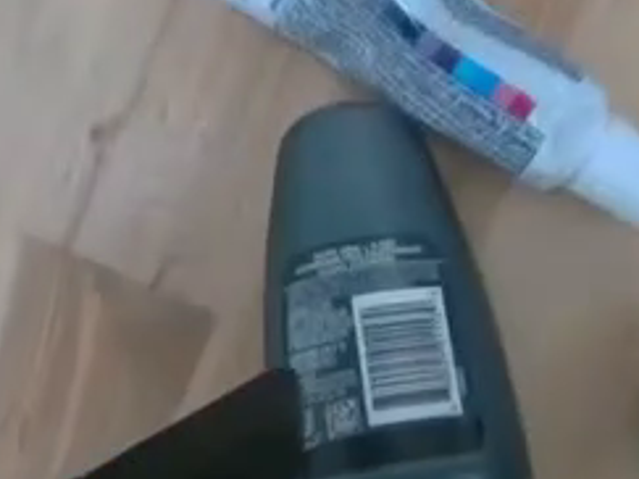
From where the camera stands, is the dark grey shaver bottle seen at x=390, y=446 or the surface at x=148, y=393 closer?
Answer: dark grey shaver bottle seen at x=390, y=446
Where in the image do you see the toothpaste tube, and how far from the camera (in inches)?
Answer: x=414, y=22, 5.9 inches
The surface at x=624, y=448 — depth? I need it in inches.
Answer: 6.5
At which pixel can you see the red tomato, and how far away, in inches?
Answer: not in the image
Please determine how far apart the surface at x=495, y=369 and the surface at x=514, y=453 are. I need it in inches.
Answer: 0.6
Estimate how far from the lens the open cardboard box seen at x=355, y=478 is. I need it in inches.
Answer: not in frame
